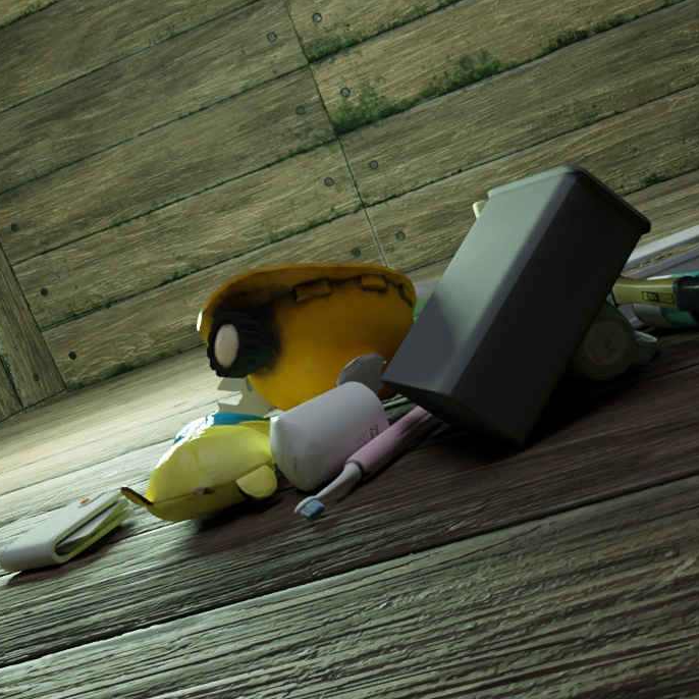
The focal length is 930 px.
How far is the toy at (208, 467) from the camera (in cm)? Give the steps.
Edge pixels: (121, 491), (270, 446)
Actual size ≈ 15.8 cm
Size in pixels = √((270 − 121)² + (491 − 446)²) = 156 px
Depth = focal length × actual size / size in pixels = 930 × 15.8 / 156 = 94.2 cm
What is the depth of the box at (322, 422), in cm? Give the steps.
Edge pixels: (270, 450), (383, 368)
Actual size ≈ 13.6 cm
Size in pixels = √((383 − 270)² + (450 − 368)²) = 140 px
Depth = focal length × actual size / size in pixels = 930 × 13.6 / 140 = 90.3 cm
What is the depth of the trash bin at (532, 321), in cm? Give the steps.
Edge pixels: (589, 173), (443, 421)
Actual size ≈ 25.7 cm
Size in pixels = √((589 − 443)² + (421 − 173)²) = 288 px
Depth = focal length × actual size / size in pixels = 930 × 25.7 / 288 = 83.0 cm
